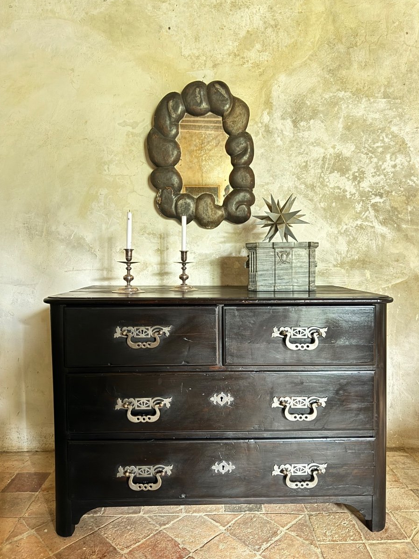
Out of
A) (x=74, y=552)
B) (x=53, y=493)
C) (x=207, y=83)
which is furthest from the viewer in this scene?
(x=207, y=83)

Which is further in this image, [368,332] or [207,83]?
[207,83]

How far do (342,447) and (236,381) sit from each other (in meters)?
0.57

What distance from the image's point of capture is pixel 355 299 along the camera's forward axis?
1.57m

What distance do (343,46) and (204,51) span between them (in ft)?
3.07

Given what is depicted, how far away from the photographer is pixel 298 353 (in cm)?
161

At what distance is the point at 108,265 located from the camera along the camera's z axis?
93.8 inches

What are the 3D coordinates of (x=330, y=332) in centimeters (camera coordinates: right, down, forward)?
(55, 24, 161)

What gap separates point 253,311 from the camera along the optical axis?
1601 mm

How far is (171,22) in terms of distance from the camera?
7.67 feet

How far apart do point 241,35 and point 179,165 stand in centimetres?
96

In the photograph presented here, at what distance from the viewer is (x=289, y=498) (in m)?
1.62

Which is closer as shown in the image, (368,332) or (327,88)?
(368,332)

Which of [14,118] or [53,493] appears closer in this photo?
[53,493]

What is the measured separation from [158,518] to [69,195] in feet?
6.53

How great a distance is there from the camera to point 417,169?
93.9 inches

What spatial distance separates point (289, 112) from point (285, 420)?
1935 millimetres

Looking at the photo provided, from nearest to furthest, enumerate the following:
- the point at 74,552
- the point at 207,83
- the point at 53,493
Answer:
the point at 74,552
the point at 53,493
the point at 207,83

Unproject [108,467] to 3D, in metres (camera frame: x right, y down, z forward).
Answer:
(-0.46, 0.86, 1.61)

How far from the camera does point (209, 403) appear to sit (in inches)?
63.3

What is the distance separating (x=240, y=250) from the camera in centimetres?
240

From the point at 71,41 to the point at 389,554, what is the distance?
335 cm

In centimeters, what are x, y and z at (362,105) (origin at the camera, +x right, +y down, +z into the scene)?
(104, -117, 237)
